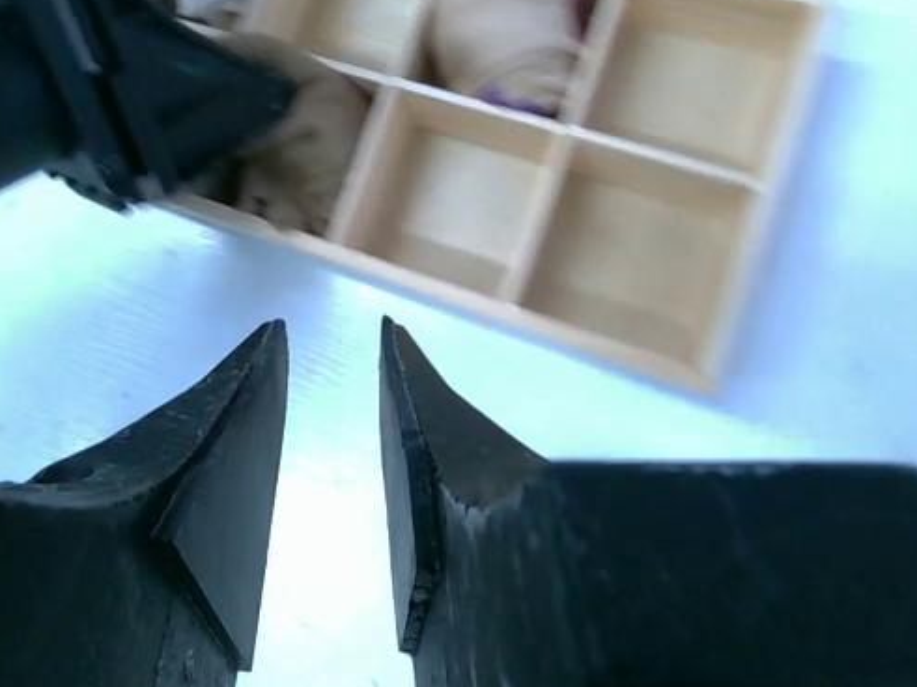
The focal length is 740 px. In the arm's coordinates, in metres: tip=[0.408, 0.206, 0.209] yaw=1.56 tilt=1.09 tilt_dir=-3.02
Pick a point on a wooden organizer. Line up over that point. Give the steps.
Wooden organizer: pixel (600, 232)
Going straight down, the gripper lands at: (457, 375)
Offset right in the image: about 0.066 m
Offset up in the image: about 0.065 m
Image right, in the arm's axes = (cos(yaw), sin(yaw)) = (cos(1.56), sin(1.56)) = (0.011, 1.000)
Image up, in the arm's axes = (-sin(yaw), cos(yaw)) = (-1.000, 0.011)
Move = offset right * image right + offset up * image up = 0.066 * (0.011, 1.000) + 0.065 * (-1.000, 0.011) = (-0.064, 0.067) m
Target = tip + move = (0.408, 0.206) + (-0.064, 0.067) = (0.344, 0.273) m
Distance to move = sqrt((-0.064)^2 + 0.067^2) = 0.093 m
Already lined up (within 0.02 m)? 0.093 >= 0.02, so no
